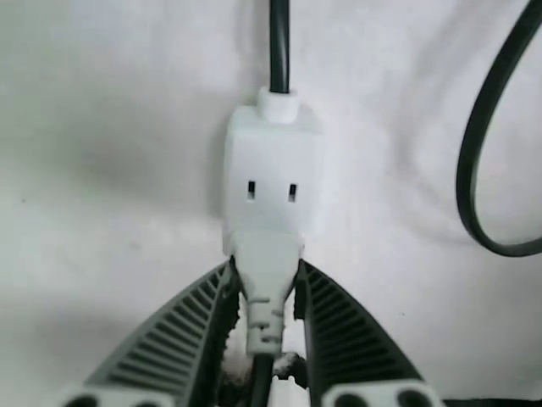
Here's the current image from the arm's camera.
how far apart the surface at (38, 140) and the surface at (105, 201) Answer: About 3.4 cm.
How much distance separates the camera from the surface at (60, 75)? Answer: 13.6 cm or so.
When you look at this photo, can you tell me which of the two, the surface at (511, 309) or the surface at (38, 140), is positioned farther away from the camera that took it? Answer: The farther one is the surface at (511, 309).
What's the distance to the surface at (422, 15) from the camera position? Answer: 12.1 cm.
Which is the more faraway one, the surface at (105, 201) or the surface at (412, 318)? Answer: I think the surface at (412, 318).
